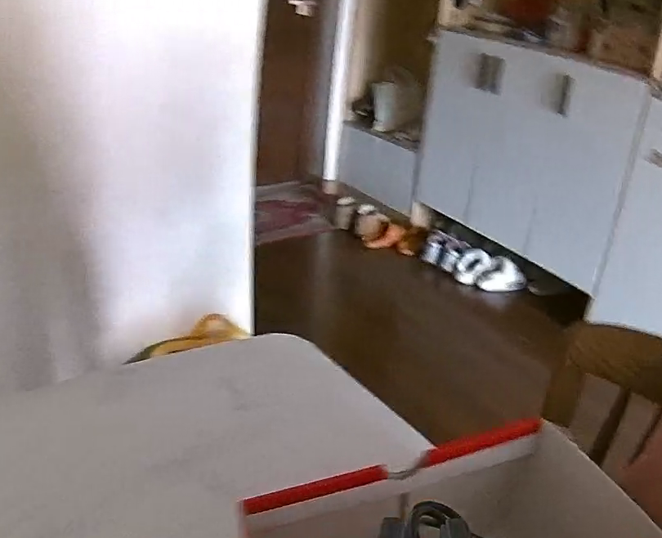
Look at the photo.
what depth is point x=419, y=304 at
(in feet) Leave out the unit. 7.4
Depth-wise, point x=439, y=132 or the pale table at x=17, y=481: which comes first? pale table at x=17, y=481
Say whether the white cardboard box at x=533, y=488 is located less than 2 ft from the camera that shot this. Yes
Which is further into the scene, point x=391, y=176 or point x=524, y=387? point x=391, y=176
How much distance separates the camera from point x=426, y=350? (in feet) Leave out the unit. 6.5
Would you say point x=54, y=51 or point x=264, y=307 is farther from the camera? point x=264, y=307
